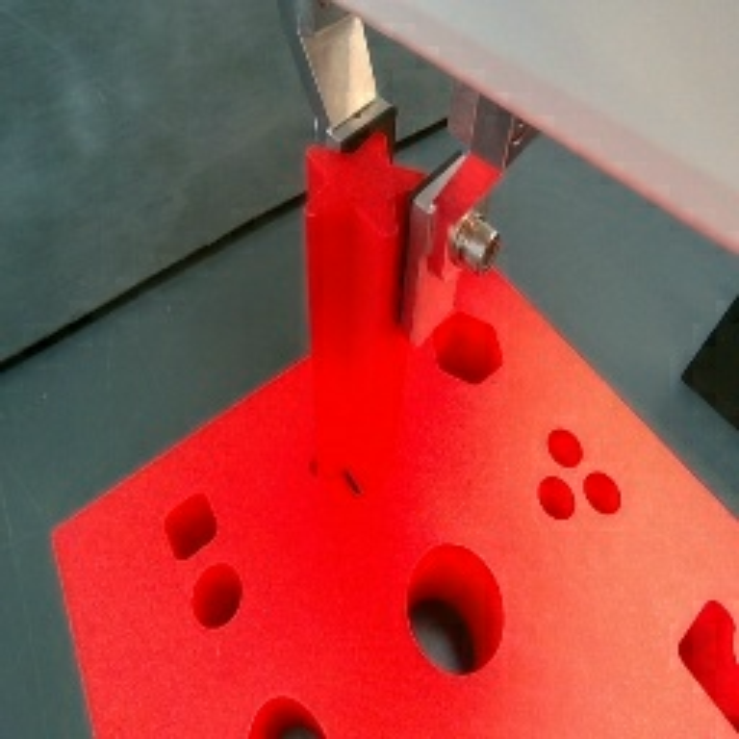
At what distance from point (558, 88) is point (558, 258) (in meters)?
0.291

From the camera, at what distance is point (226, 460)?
0.193 metres

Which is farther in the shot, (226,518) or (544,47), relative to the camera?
(226,518)

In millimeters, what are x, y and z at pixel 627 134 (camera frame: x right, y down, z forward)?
(38, -25, 63)

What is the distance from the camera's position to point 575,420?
0.204 metres

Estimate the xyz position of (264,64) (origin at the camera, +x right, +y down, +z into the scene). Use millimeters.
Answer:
(-71, -170, 331)

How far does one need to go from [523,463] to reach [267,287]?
19.5 centimetres

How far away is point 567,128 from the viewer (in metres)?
0.068

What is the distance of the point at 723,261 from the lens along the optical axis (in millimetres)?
334

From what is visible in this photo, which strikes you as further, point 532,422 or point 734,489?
point 734,489

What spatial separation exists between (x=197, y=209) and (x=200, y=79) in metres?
0.067

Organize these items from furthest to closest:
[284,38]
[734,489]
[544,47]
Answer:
[284,38], [734,489], [544,47]

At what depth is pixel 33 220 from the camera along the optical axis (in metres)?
0.276

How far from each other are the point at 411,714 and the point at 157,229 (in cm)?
27.5

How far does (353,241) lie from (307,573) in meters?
0.100

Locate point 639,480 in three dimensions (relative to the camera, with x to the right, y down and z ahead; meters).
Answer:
(0.118, 0.034, 0.190)

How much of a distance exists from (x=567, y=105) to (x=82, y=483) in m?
0.262

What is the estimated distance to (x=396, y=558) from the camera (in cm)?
17.4

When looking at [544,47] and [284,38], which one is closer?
[544,47]

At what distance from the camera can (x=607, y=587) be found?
0.555 ft

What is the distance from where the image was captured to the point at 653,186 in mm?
64

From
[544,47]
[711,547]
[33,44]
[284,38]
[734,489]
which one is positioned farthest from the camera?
[284,38]

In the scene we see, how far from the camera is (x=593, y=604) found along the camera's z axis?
16.6 cm
